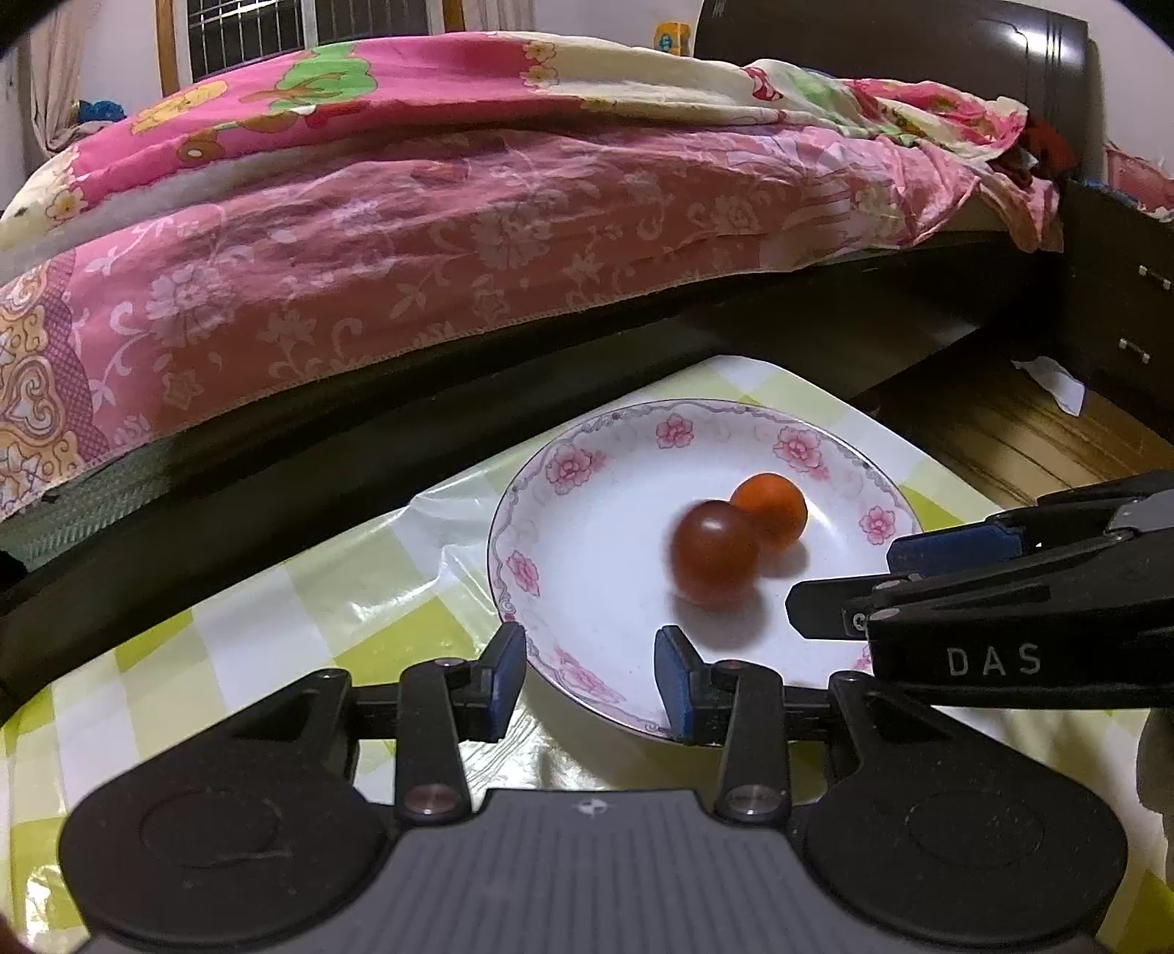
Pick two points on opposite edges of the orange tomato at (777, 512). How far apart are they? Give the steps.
True span ≈ 3.4 cm
Opposite edges: (751, 477), (797, 539)
Apparent span = √((797 − 751)² + (539 − 477)²) = 77 px
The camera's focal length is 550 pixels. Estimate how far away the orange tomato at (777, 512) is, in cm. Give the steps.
Depth = focal length × true span / apparent span = 550 × 3.4 / 77 = 24.3 cm
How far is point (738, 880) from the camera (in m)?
0.046
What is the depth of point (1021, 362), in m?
0.942
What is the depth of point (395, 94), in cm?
24.5
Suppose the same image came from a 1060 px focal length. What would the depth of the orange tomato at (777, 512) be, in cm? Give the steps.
Depth = focal length × true span / apparent span = 1060 × 3.4 / 77 = 46.8 cm
